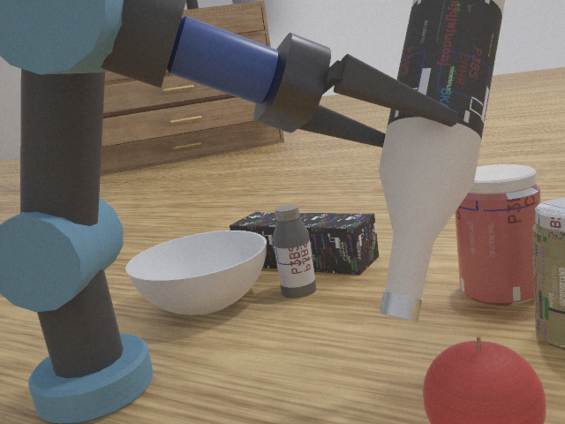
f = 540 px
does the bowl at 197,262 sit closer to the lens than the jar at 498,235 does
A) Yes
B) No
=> B
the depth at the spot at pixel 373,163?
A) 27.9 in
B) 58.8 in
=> B
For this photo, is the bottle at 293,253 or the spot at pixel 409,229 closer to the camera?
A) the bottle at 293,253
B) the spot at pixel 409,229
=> B
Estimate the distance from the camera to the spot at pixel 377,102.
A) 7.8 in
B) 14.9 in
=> B
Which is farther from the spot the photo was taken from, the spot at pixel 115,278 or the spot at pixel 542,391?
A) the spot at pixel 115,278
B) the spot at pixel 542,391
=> A
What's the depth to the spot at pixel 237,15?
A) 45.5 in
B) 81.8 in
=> B
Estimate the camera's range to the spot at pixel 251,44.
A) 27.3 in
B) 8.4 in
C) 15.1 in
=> C
